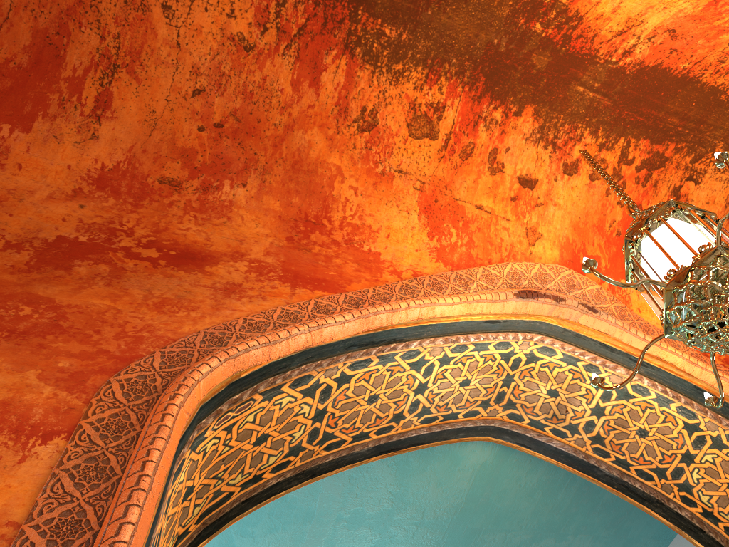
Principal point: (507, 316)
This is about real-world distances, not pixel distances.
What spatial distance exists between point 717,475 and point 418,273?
2.44 meters

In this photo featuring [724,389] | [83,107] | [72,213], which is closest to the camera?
[72,213]

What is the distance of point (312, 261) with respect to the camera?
3.39 metres

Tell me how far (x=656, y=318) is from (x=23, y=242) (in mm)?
3607

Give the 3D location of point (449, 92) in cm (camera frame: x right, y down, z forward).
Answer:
(-42, -143, 388)

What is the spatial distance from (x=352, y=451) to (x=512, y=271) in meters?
1.47

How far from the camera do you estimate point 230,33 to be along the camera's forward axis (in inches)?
135

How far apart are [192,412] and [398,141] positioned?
2.24 meters

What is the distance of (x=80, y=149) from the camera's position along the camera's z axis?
3132 mm

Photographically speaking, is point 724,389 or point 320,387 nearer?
point 320,387

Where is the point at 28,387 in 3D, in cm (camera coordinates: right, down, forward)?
(-163, 24, 205)

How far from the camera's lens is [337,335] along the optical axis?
2910mm

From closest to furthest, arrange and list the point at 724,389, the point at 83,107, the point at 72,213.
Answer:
the point at 72,213 < the point at 83,107 < the point at 724,389

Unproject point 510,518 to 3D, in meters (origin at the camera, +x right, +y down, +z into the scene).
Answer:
(0.03, 1.70, 5.12)

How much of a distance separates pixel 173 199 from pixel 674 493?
12.1 ft

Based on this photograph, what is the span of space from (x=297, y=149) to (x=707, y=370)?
2931 millimetres

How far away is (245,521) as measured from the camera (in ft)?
14.7

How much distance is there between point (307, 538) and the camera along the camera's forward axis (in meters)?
4.73

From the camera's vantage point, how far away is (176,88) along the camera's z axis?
3401mm

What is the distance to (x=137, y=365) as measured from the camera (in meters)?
2.29

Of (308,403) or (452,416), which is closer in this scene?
(308,403)

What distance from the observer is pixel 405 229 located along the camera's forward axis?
148 inches
